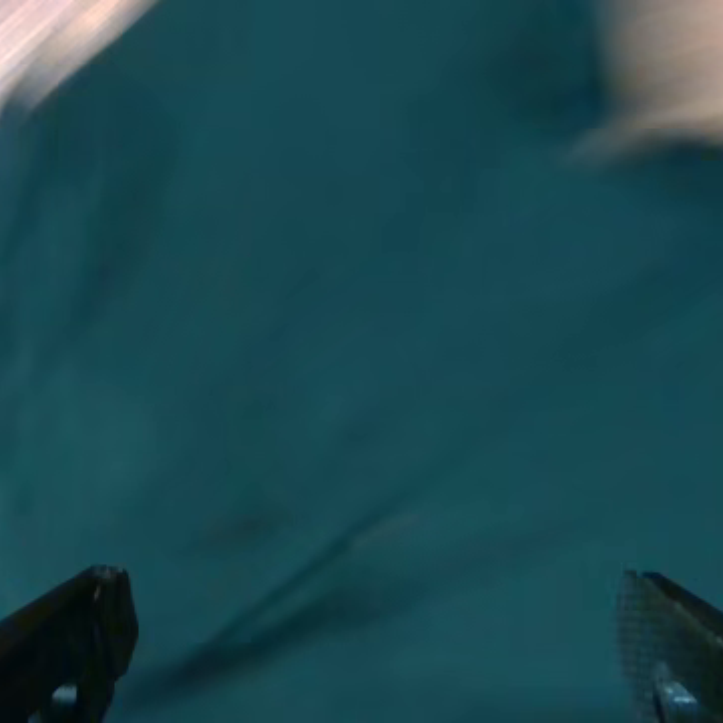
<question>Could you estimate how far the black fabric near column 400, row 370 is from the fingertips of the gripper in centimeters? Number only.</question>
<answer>17.6</answer>
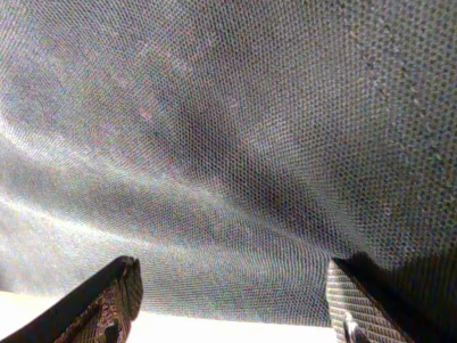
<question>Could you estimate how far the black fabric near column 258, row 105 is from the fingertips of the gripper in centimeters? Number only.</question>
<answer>4.5</answer>
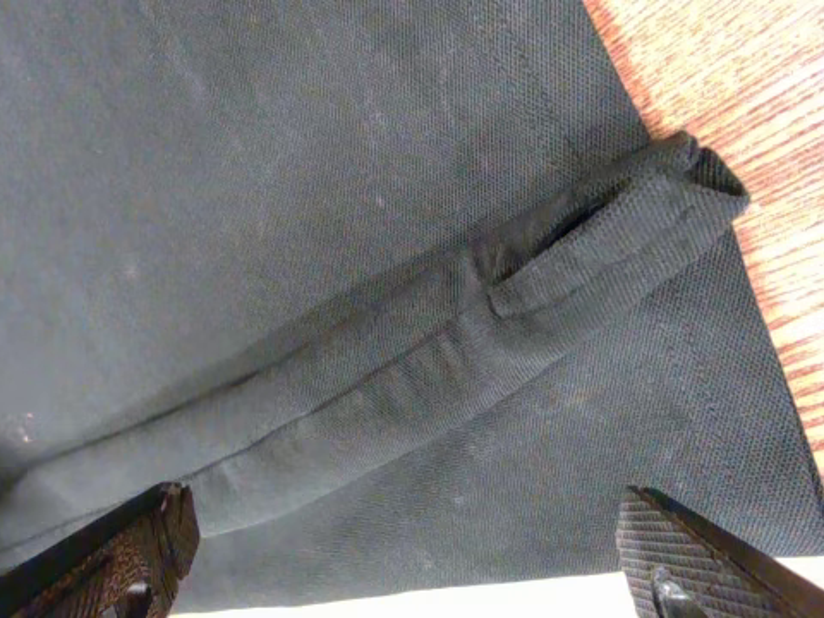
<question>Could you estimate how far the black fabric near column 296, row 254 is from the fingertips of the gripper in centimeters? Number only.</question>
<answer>9.2</answer>
